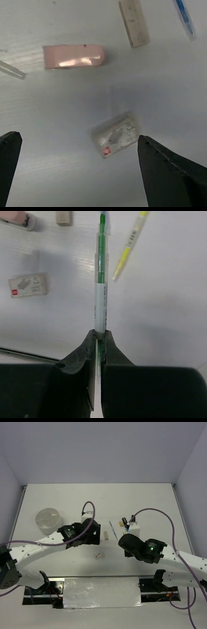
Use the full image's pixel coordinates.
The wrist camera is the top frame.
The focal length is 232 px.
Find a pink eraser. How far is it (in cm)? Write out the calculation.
Pixel: (73, 56)
Endpoints: (44, 57), (105, 53)
Size in pixels = √((105 - 44)² + (57 - 53)²) = 61 px
Physical size ≈ 6.3 cm
Depth = focal length × physical size / size in pixels = 232 × 6.3 / 61 = 24.0 cm
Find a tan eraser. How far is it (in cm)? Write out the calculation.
Pixel: (134, 21)
Endpoints: (124, 24), (144, 18)
Size in pixels = √((144 - 124)² + (24 - 18)²) = 21 px
Physical size ≈ 2.3 cm
Depth = focal length × physical size / size in pixels = 232 × 2.3 / 21 = 25.4 cm
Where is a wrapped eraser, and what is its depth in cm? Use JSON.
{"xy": [116, 136], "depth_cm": 27.4}
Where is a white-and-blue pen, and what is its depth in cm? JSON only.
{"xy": [179, 2], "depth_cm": 26.2}
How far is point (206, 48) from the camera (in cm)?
28.1
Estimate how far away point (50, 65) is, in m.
0.24
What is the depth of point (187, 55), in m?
0.28
